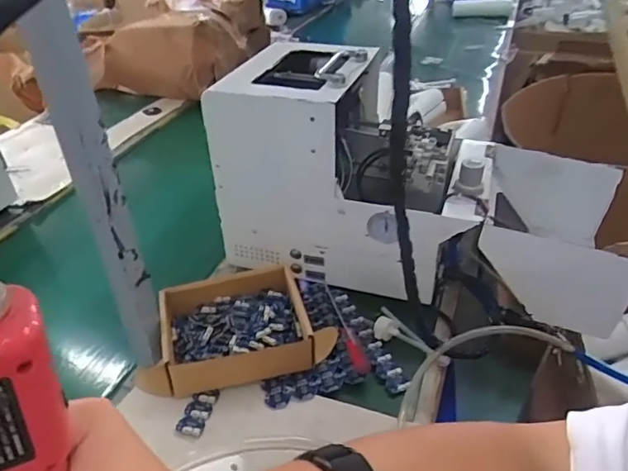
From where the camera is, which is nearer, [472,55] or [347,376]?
[347,376]

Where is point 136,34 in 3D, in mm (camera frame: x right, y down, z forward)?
(-431, -489, 1272)

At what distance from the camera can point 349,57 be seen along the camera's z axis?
0.71 metres

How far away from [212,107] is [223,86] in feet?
0.09

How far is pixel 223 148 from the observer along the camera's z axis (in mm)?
653

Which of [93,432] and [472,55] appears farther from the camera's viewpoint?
[472,55]

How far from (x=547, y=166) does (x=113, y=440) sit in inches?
28.57

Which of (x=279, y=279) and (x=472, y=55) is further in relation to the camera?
(x=472, y=55)

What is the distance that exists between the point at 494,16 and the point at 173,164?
1.69m

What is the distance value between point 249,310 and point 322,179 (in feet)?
0.61

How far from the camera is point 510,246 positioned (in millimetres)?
604

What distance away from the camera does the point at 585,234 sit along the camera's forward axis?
2.649ft

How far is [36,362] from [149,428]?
1.430 ft

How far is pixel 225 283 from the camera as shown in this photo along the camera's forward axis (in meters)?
0.68

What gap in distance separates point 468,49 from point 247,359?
1.70 m

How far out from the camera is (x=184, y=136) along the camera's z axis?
4.115ft

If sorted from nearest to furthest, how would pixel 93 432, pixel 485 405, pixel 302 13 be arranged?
pixel 93 432 → pixel 485 405 → pixel 302 13

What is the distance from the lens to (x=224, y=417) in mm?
559

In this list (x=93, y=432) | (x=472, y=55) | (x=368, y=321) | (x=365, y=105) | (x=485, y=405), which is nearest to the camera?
(x=93, y=432)

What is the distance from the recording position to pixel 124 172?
1292mm

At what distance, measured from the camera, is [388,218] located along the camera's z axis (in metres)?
0.64

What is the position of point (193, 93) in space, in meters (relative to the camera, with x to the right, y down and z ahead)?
(-0.321, -0.378, 1.395)

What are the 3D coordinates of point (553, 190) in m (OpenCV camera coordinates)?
(0.360, -0.068, 0.788)
